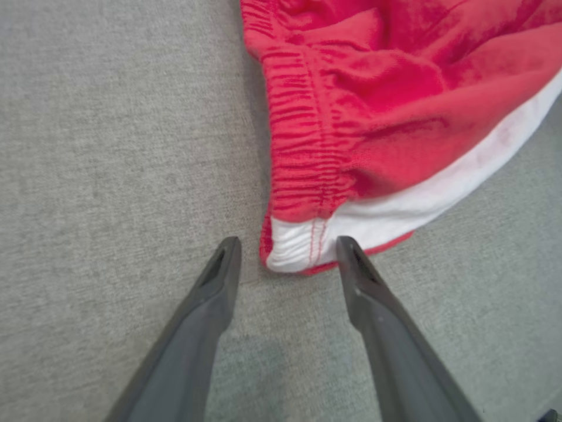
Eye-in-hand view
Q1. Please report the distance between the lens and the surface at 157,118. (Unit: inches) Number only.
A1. 4.8

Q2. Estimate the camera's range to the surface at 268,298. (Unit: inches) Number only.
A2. 4.2

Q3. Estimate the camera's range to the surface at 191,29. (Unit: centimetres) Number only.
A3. 15.1

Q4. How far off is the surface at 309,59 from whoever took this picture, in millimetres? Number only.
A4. 94

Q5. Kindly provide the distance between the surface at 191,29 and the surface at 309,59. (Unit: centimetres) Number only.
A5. 9.1

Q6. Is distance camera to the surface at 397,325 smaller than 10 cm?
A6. Yes.

